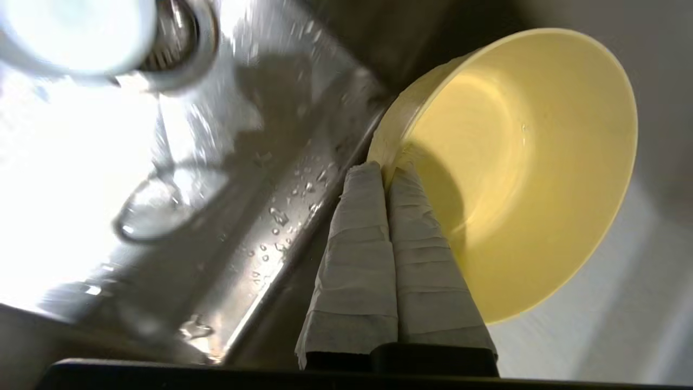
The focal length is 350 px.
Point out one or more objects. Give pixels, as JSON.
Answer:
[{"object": "sink floor", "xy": [281, 216]}, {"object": "yellow bowl", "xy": [520, 162]}]

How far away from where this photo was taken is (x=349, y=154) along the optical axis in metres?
0.423
